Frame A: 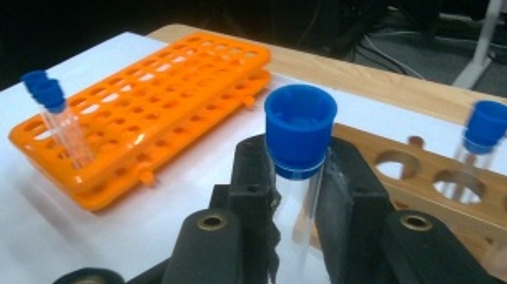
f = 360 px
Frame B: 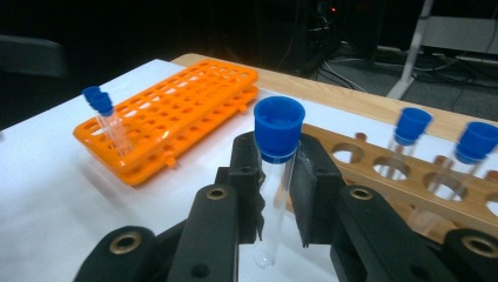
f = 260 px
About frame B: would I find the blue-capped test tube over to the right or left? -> left
